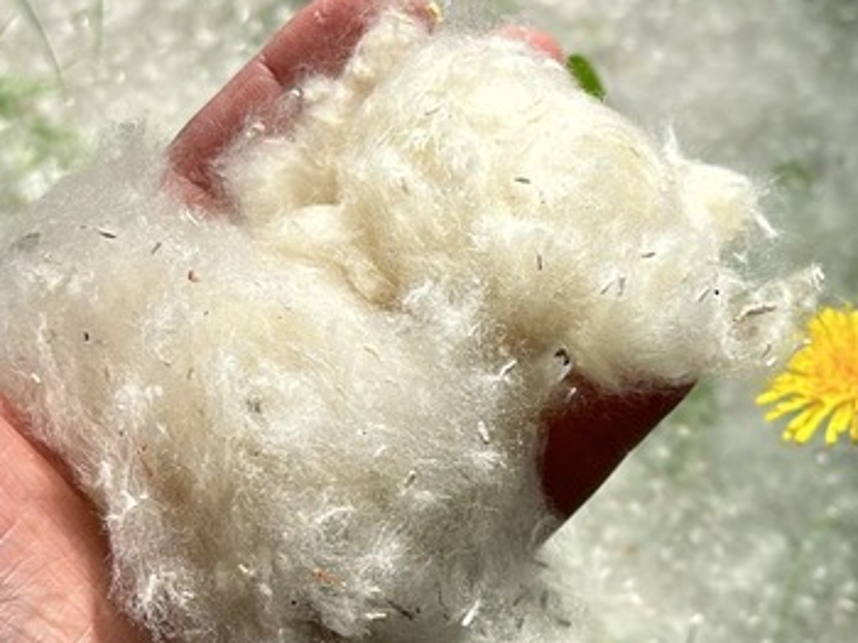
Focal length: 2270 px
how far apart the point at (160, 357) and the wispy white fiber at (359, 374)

The distance is about 32 mm.

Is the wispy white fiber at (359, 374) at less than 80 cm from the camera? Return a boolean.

True

